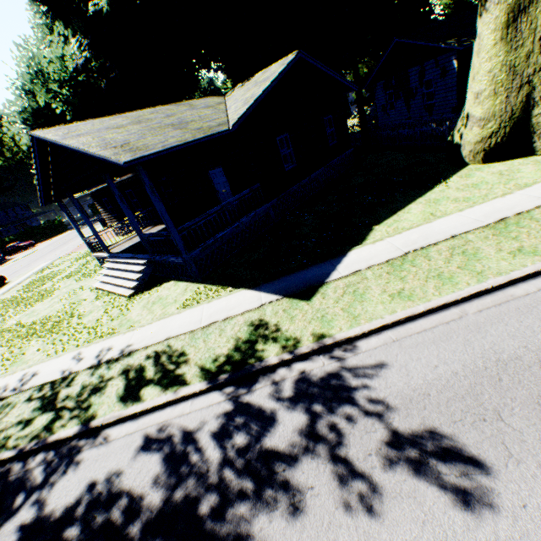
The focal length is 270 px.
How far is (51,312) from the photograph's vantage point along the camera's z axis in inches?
499

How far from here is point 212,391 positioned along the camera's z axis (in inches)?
208

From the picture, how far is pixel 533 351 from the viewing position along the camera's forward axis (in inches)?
155

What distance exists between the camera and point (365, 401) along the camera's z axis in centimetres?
411

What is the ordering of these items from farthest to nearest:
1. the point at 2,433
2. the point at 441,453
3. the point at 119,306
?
the point at 119,306 → the point at 2,433 → the point at 441,453

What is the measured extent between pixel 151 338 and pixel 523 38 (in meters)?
15.2

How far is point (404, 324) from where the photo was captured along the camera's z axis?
5180 millimetres

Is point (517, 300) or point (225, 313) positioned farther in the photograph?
point (225, 313)

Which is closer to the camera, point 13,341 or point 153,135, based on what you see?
point 153,135

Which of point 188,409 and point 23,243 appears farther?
point 23,243

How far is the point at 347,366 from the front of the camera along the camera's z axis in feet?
15.7

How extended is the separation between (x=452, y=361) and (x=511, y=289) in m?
2.15

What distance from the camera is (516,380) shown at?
12.1 ft

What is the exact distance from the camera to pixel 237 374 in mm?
5285

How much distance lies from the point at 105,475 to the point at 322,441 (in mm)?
3657

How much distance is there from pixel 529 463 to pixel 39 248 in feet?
178

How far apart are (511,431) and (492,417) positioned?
0.71 ft

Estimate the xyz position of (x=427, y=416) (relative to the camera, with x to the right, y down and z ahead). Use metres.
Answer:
(2.12, 1.97, 3.65)

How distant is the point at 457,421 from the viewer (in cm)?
349

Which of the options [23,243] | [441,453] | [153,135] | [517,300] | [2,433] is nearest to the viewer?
[441,453]

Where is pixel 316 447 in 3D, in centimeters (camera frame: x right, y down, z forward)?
(64, 247, 377)

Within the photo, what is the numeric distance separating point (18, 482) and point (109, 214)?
23.5 meters

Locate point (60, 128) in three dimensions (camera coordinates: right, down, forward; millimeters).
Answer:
(-8166, -5537, 10516)
